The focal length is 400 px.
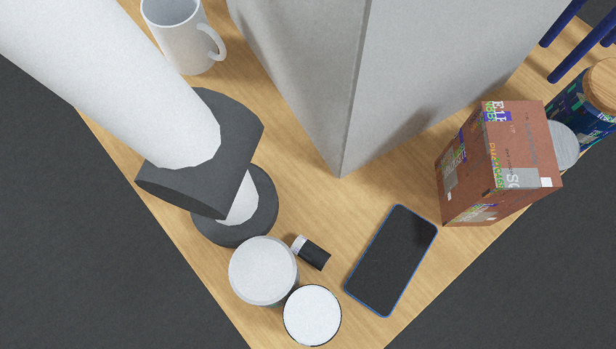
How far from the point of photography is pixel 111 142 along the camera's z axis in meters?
0.607

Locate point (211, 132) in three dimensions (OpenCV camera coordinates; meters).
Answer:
(-0.082, -0.035, 0.341)

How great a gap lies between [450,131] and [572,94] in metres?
0.162

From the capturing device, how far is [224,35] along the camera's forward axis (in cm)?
67.1

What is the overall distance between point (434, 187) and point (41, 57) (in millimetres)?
490

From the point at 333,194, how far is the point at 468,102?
0.249 m

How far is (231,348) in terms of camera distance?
1.370 meters

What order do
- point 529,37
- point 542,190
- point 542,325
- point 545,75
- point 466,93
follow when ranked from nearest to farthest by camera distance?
point 542,190 < point 529,37 < point 466,93 < point 545,75 < point 542,325

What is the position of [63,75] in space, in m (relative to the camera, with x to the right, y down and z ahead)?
(-0.141, -0.057, 0.231)

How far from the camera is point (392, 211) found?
1.822ft

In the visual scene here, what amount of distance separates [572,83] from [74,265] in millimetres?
1597

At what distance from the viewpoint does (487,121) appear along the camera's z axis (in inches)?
16.32

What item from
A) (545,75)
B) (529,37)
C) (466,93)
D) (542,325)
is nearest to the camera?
(529,37)

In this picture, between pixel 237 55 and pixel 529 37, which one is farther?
pixel 237 55

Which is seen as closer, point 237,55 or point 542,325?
point 237,55

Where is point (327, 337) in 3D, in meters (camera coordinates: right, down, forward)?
(0.020, 0.164, 0.406)

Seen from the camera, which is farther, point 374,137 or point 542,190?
point 374,137

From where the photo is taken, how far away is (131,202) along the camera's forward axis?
1552 mm

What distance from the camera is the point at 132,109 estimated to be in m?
0.269

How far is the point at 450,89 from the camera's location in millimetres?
499

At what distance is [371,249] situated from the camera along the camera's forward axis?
0.538m

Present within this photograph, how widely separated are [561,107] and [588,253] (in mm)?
1245

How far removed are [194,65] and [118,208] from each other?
111.7cm
